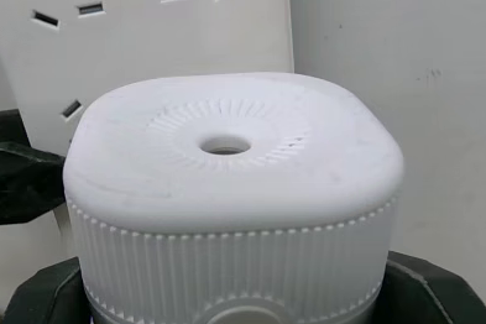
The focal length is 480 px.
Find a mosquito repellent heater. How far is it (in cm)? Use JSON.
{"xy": [234, 224], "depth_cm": 6.8}
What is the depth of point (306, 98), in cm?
9.9
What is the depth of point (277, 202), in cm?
6.9
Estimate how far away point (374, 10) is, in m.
0.16
